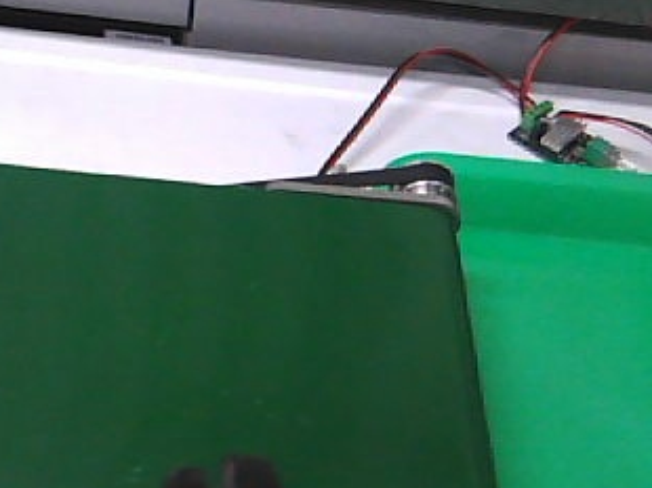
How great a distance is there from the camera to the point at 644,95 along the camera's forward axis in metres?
0.617

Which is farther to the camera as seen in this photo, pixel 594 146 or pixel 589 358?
pixel 594 146

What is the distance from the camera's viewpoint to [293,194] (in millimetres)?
414

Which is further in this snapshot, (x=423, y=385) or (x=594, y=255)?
(x=594, y=255)

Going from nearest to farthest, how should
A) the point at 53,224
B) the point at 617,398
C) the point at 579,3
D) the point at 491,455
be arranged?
the point at 491,455 < the point at 53,224 < the point at 617,398 < the point at 579,3

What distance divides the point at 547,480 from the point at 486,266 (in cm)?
11.5

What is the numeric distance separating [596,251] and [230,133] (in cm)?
18.9

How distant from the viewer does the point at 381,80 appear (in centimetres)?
58.8

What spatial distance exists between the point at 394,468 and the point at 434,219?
0.117 m

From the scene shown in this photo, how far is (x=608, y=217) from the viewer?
514 mm

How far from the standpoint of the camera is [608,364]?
1.537 feet

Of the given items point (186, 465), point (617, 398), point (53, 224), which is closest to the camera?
point (186, 465)

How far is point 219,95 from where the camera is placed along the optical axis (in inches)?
21.86

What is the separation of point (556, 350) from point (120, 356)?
0.210m

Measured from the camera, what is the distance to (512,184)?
50.2 centimetres

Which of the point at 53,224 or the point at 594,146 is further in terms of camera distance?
the point at 594,146

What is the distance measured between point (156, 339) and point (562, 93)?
0.337 meters

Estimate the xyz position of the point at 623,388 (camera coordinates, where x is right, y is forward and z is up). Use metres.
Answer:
(0.126, 0.460, -0.062)

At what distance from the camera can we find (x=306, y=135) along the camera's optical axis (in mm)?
545

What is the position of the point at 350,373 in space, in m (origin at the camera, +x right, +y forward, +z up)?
(0.008, 0.358, -0.045)

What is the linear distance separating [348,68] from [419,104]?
4.6 centimetres

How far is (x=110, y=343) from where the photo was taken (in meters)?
0.348

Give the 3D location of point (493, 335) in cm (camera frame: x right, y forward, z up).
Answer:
(7.3, 46.9, -4.1)
